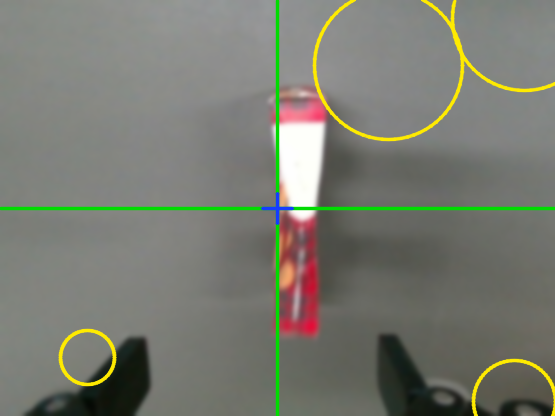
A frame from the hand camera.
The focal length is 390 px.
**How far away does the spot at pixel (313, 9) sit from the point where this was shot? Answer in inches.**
14.1in

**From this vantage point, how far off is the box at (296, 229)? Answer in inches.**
12.4in

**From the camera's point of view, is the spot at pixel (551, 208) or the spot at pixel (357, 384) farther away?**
the spot at pixel (357, 384)

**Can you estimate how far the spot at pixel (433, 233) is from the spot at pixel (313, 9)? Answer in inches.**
10.1in

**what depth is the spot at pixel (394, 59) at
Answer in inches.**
14.4in

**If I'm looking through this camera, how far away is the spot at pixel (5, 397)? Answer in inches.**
21.8in

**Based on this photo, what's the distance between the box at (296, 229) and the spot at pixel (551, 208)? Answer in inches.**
11.2in

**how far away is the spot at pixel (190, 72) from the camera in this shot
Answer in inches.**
15.1in

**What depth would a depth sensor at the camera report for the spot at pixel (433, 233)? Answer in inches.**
16.6in

